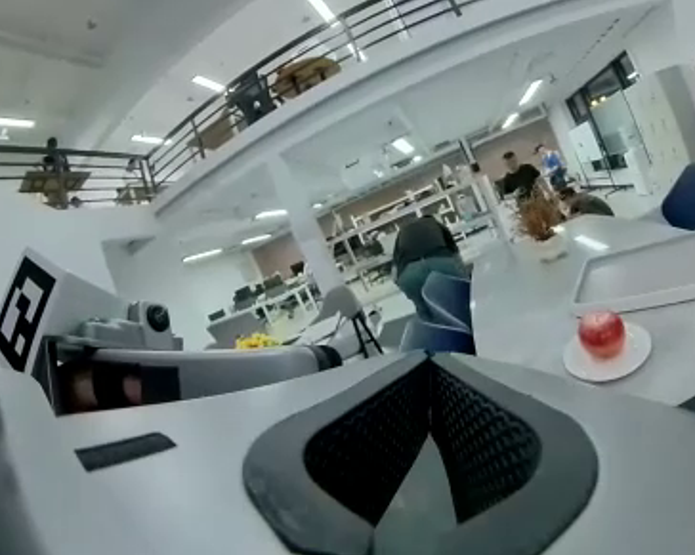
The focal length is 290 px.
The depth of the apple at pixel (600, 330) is 0.34 m.
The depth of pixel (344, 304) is 2.11 m.
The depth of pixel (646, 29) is 1.51 m.
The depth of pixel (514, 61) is 2.75 m.
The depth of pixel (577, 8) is 1.51 m.
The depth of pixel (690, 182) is 0.54 m.
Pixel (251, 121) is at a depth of 3.59 m.
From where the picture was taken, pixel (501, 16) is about 1.83 m away.
